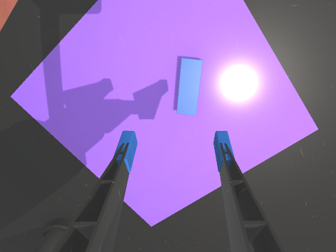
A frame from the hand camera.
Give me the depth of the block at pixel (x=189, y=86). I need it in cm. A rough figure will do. 29cm
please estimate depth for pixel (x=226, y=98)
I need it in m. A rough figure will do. 0.31m
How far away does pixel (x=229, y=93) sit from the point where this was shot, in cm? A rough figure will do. 31cm
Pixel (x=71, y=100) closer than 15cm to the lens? no
